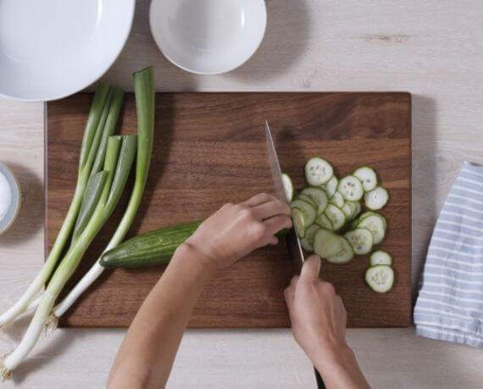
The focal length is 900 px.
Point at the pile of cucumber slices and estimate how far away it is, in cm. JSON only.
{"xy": [342, 218], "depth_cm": 114.2}
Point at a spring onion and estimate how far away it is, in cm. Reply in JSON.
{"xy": [137, 190], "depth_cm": 111.8}
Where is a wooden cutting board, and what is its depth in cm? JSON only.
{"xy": [236, 174], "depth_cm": 114.8}
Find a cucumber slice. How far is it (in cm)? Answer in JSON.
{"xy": [374, 227], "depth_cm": 114.5}
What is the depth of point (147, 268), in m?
1.134
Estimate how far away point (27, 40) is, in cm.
112.7
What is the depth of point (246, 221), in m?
1.047
